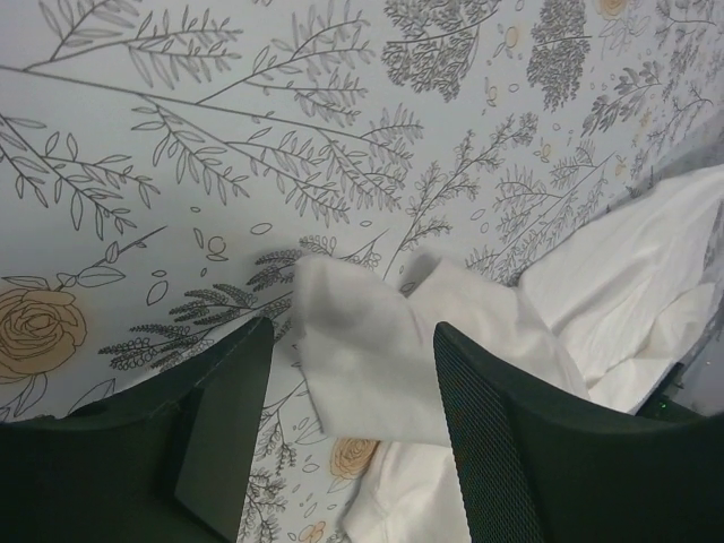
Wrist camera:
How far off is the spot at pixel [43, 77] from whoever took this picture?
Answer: 4.1 inches
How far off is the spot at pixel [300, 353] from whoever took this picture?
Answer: 7.0 inches
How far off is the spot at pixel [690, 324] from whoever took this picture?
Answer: 21.8 inches
